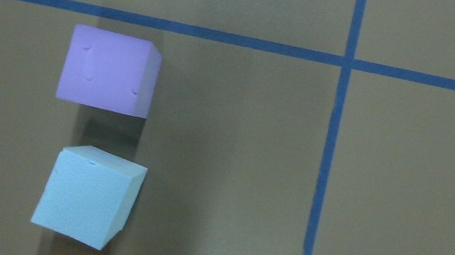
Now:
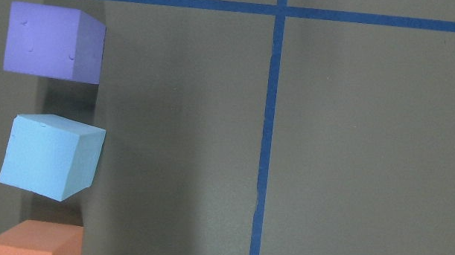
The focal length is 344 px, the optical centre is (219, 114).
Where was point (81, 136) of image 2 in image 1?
[133, 178]
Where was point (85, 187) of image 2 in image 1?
[118, 231]
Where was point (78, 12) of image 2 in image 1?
[149, 44]
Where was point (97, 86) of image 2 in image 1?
[144, 120]
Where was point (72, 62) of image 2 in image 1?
[135, 96]
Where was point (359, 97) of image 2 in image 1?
[420, 162]
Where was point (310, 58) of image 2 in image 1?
[373, 115]
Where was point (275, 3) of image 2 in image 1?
[342, 54]
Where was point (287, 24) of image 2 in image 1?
[352, 77]
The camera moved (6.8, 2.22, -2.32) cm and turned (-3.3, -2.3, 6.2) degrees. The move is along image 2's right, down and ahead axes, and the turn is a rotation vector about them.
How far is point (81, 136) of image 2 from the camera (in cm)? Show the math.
Same point in image 1: (133, 178)
Lens distortion: small
With the camera's turn undone = (133, 178) rotated by (3.3, 2.3, -6.2) degrees = (154, 165)
Shift in x = 154 - 81 = 73 px
Pixels from centre = 154 - 219 = -65 px
Depth = (focal length * move right - pixels from centre * move ahead) / shift = (344 * 6.8 - (-65) * (-2.32)) / 73 = (2339.2 - 150.8) / 73 = 2188.4 / 73 = 30.0 cm
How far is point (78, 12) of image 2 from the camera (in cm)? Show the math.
Same point in image 1: (149, 44)
Lens distortion: small
With the camera's turn undone = (149, 44) rotated by (3.3, 2.3, -6.2) degrees = (154, 31)
Shift in x = 154 - 78 = 76 px
Pixels from centre = 154 - 219 = -65 px
Depth = (focal length * move right - pixels from centre * move ahead) / shift = (344 * 6.8 - (-65) * (-2.32)) / 76 = (2339.2 - 150.8) / 76 = 2188.4 / 76 = 28.8 cm
